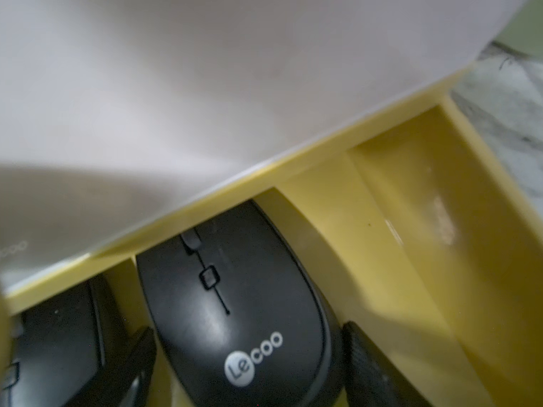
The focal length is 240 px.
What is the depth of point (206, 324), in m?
0.086
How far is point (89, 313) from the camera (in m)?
0.087
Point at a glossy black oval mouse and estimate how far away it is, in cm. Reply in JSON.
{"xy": [247, 324], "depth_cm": 8.4}
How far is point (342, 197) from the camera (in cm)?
11.6
